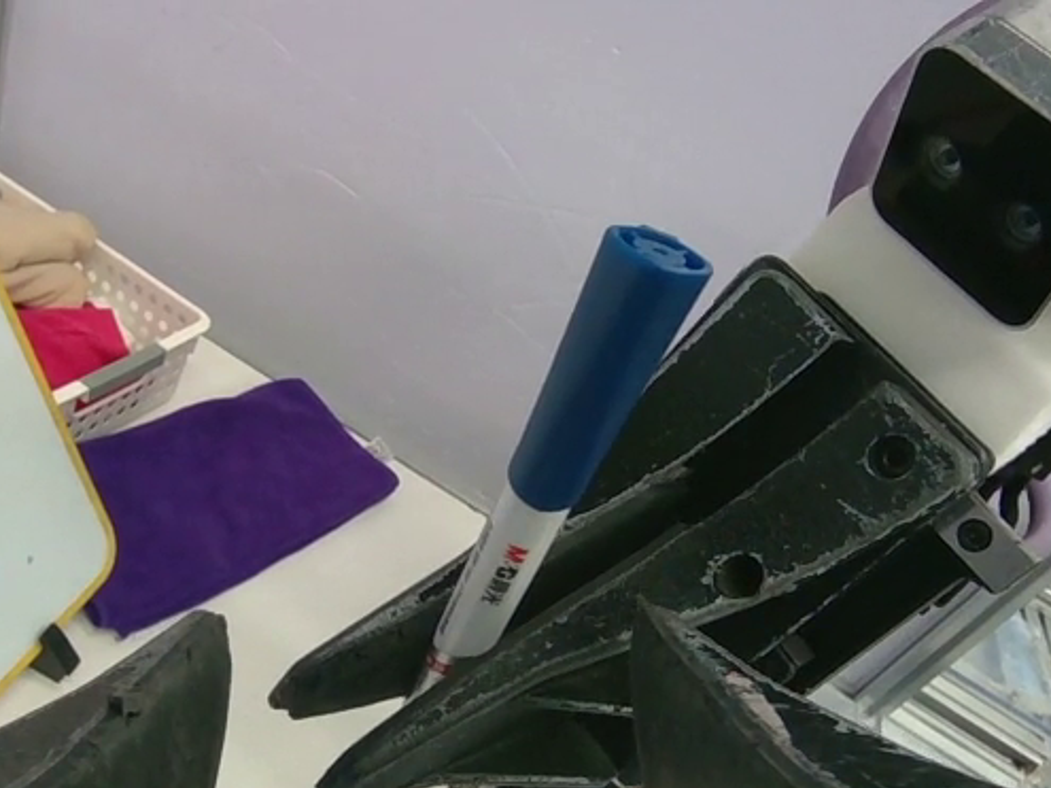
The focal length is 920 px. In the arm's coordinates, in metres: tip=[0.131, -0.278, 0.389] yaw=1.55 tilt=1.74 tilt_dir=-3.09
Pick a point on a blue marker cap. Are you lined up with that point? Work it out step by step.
Blue marker cap: pixel (646, 275)
Going straight down, the gripper lands at: (427, 627)
Offset right in the picture ~ -0.004 m
Offset up in the picture ~ -0.015 m (measured parallel to the ground, though from here the point appears above the landing spot)
Picture right, in the arm's axes = (cos(yaw), sin(yaw)) = (cos(1.55), sin(1.55)) = (0.021, 1.000)
Picture up, in the arm's axes = (-sin(yaw), cos(yaw)) = (-1.000, 0.021)
Move = offset right * picture right + offset up * picture up = -0.004 * (0.021, 1.000) + (-0.015) * (-1.000, 0.021) = (0.015, -0.004) m
Goal = tip + move = (0.131, -0.278) + (0.015, -0.004) = (0.146, -0.282) m
Length of the move = sqrt(0.015**2 + (-0.004)**2) = 0.016 m
Lined up (within 0.02 m)? 0.016 < 0.02, so yes
